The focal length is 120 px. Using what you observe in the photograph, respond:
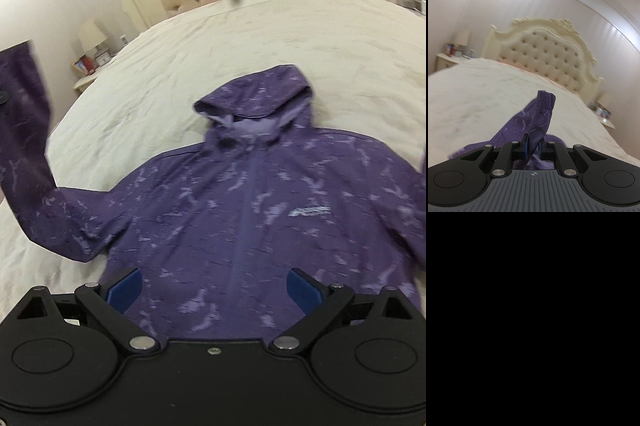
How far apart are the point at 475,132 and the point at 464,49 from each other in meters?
1.524

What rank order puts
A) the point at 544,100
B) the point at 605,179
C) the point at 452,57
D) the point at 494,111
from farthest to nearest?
the point at 452,57, the point at 494,111, the point at 544,100, the point at 605,179

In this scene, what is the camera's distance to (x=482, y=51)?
1.387 metres

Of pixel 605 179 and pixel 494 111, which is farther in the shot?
pixel 494 111

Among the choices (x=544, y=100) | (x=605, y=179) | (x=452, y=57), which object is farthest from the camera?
(x=452, y=57)

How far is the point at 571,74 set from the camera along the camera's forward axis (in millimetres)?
1595

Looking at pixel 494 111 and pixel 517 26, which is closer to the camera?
pixel 494 111

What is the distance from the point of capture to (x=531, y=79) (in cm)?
132.5

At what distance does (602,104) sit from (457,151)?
1993 mm

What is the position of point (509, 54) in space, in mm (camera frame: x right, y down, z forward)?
(-304, -660, 1429)

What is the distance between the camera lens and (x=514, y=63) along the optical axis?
148.5 cm

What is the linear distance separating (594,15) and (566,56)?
829mm

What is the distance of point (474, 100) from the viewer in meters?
0.591

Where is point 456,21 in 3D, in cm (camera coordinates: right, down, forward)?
(-105.0, -115.9, 107.8)

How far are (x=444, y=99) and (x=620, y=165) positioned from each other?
629mm

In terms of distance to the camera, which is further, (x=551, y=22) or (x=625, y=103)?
(x=625, y=103)

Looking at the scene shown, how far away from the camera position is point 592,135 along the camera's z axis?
83.9cm

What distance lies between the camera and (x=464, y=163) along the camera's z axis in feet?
0.202

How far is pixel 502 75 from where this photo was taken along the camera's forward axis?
1.099m

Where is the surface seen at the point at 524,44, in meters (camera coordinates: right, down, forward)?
(-0.117, -0.771, 1.390)

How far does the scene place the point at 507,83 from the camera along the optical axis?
1018 mm

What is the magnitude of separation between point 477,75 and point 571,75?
1.235m

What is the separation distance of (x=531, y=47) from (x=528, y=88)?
64.0cm
